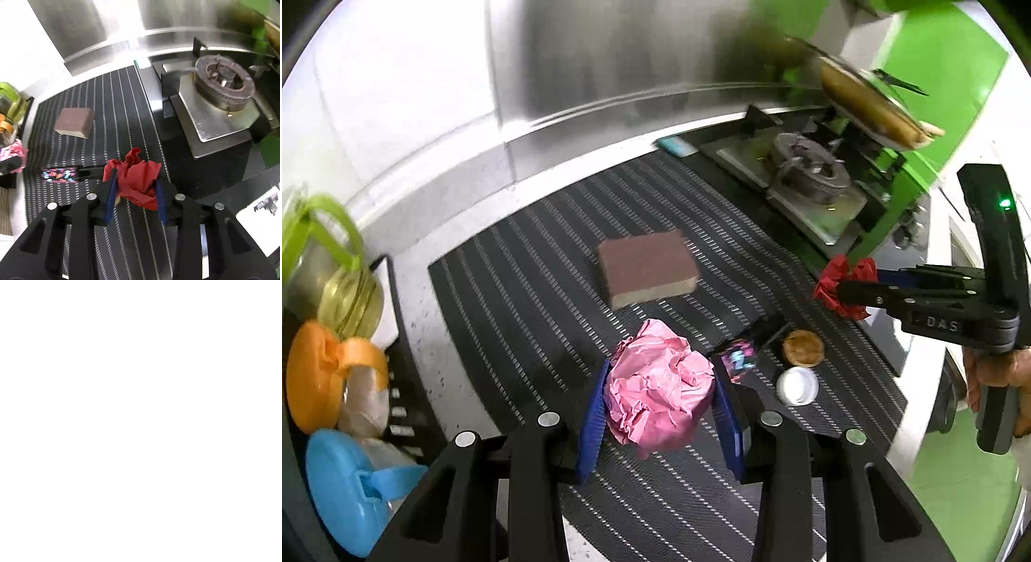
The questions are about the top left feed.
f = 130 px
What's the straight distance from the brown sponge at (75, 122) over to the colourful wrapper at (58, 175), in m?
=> approximately 0.093 meters
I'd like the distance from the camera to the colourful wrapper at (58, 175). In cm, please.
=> approximately 17.1 centimeters
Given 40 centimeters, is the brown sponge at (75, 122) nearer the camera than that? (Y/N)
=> Y
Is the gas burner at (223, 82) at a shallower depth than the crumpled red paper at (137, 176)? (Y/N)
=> N
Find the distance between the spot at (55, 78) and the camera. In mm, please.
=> approximately 298 millimeters
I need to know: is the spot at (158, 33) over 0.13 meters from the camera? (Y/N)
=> Y
